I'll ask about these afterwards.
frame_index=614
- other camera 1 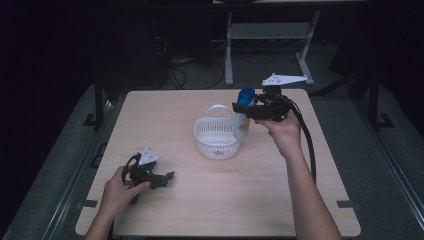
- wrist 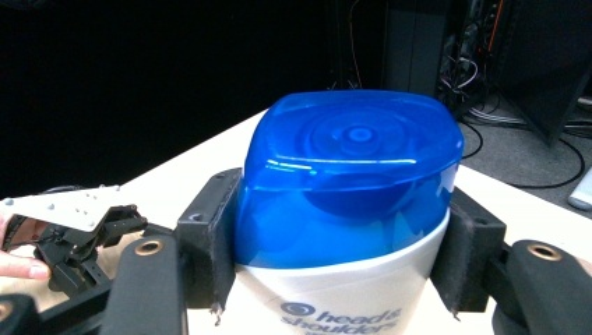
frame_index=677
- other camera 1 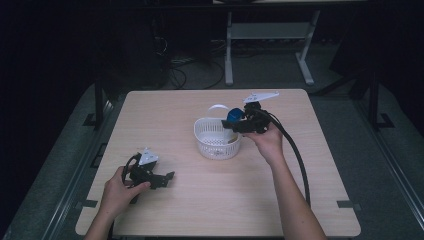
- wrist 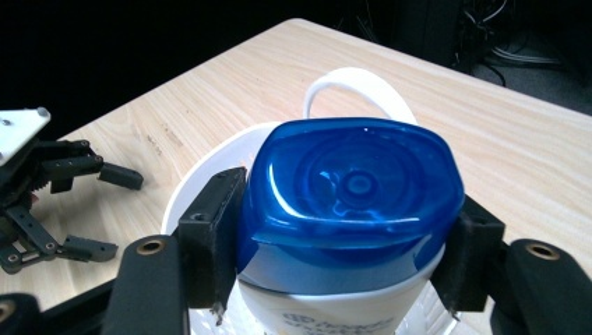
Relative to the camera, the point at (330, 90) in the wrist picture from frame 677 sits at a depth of 15.0 in.
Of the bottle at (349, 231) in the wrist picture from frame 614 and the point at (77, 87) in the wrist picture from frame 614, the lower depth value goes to the bottle at (349, 231) in the wrist picture from frame 614.
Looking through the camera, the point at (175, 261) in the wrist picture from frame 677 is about 2.4 in away.
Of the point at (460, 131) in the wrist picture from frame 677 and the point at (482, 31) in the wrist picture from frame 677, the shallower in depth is the point at (460, 131) in the wrist picture from frame 677.
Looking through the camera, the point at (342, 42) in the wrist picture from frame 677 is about 17.8 in away.
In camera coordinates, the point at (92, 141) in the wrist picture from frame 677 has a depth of 15.9 in.
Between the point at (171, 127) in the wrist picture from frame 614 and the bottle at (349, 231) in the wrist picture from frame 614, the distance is 42.9 in.
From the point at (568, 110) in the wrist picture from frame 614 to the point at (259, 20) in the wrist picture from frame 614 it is 48.0 in.
